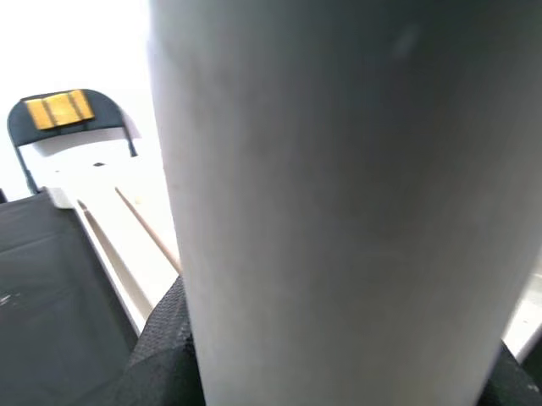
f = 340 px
From where the camera stands, is the surface at (351, 249) or the surface at (114, 325) closer? Use a full sentence. -> Between the surface at (351, 249) and the surface at (114, 325), the one more in the foreground is the surface at (351, 249).
I'd like the distance from the camera to the surface at (495, 176). A rough figure will do. Use a full sentence. -> The scene depth at the surface at (495, 176) is 5 cm.
Is the surface at (240, 374) more than 15 cm from where the picture was taken? -> No.
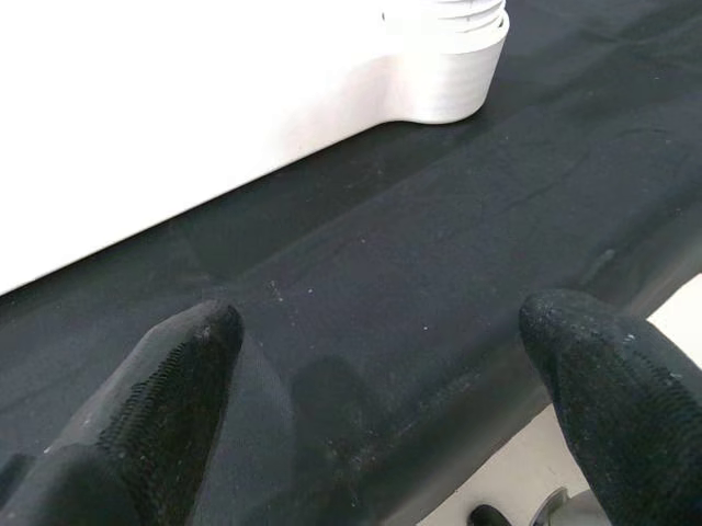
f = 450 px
From where the camera stands, is the surface at (31, 402) or the surface at (455, 84) closer? Use a full sentence. -> Between the surface at (31, 402) and the surface at (455, 84), the one more in the foreground is the surface at (31, 402).
I'd like the distance from the camera to the surface at (672, 39). A rough figure will do. Use a full sentence. -> The scene depth at the surface at (672, 39) is 30 cm.
Is the surface at (434, 386) more than 7 cm from where the picture was taken? -> Yes.
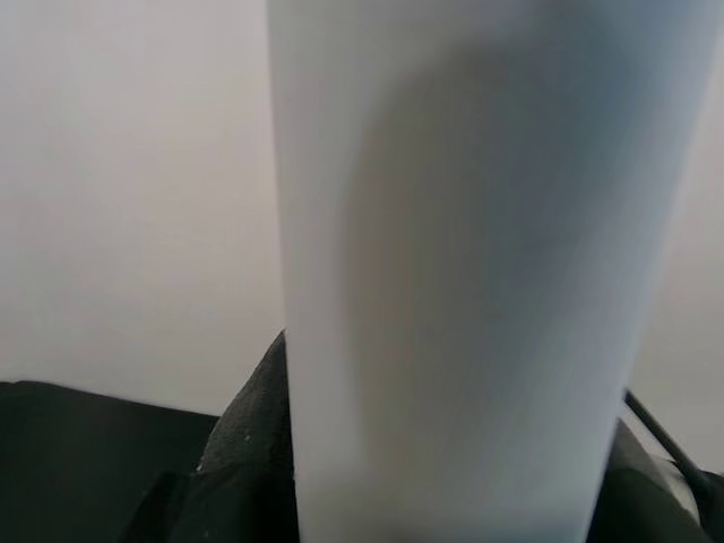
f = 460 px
From where the camera stands, is the surface at (250, 411) or the surface at (361, 121) closer? Use a full sentence. -> Between the surface at (250, 411) and the surface at (361, 121), the one more in the foreground is the surface at (361, 121).
I'd like the distance from the camera to the surface at (344, 425). A rough figure will do. Use a full sentence. -> The scene depth at the surface at (344, 425) is 7 cm.
Is the surface at (584, 391) more than 13 cm from where the picture was taken? -> No.
